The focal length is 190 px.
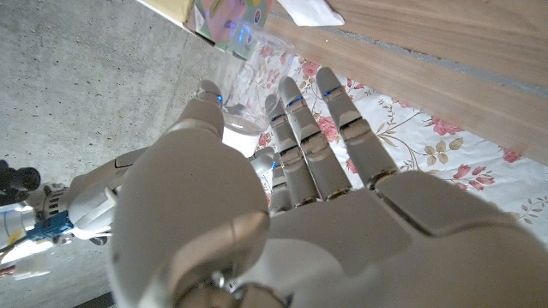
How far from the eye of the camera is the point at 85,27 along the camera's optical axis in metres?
0.533

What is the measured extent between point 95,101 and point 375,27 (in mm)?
816

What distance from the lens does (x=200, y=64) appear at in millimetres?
795

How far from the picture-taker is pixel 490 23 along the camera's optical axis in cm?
13.3

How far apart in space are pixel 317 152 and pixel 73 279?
1402mm

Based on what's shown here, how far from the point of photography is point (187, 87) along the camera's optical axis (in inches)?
31.78

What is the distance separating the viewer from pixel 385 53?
10.32 inches

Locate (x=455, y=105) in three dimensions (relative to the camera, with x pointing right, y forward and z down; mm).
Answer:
(274, 296, -66)

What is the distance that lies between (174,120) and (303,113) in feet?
2.821

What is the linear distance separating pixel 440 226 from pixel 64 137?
93.1 cm

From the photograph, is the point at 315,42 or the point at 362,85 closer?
the point at 315,42

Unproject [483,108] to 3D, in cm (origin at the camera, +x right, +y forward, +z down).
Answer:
(27.1, 25.4, -5.4)

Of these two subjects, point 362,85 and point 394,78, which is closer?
point 394,78

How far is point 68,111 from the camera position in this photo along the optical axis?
1.947 ft

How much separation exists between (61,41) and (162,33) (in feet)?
0.858

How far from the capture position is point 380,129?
0.484 m

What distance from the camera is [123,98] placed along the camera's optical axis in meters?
0.673

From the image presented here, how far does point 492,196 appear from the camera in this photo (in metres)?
0.366

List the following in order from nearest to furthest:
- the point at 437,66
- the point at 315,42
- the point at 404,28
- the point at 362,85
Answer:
the point at 404,28, the point at 437,66, the point at 315,42, the point at 362,85

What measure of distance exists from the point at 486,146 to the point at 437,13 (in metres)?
0.368

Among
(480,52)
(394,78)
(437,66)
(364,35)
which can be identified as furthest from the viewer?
(394,78)

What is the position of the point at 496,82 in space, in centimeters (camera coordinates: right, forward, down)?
(21.3, 18.9, -6.2)

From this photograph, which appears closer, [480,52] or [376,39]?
[480,52]
